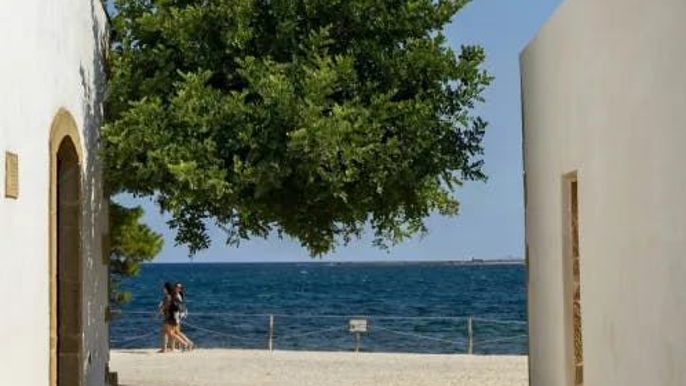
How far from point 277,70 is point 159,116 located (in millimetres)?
1237

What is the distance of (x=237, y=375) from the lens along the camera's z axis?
19595mm

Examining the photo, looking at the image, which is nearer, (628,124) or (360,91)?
(628,124)

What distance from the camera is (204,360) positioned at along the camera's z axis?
22457 mm

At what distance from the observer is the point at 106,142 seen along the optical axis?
590 inches

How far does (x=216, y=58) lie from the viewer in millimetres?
14523

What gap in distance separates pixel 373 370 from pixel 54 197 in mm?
8591

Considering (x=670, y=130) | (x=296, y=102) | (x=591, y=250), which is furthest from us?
(x=296, y=102)

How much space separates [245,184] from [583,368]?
4.04m

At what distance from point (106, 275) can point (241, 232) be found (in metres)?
1.55

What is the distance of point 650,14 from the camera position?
869 centimetres

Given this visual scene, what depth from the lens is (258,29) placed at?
47.9ft

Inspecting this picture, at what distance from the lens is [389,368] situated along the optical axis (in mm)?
20627

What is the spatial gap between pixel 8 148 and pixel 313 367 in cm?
1045

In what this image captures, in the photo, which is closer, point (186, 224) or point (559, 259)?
point (559, 259)

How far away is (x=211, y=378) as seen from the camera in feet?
62.9

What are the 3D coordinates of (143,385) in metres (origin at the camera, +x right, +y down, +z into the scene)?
(-2.46, 2.38, 17.71)

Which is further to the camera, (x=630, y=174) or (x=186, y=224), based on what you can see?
(x=186, y=224)

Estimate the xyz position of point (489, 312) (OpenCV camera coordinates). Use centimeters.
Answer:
(783, 636, 7638)

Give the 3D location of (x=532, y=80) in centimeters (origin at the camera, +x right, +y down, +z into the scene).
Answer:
(187, -111, 1421)

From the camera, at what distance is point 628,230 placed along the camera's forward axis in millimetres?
9453

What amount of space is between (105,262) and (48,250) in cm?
287

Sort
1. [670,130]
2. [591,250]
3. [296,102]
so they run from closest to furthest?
1. [670,130]
2. [591,250]
3. [296,102]
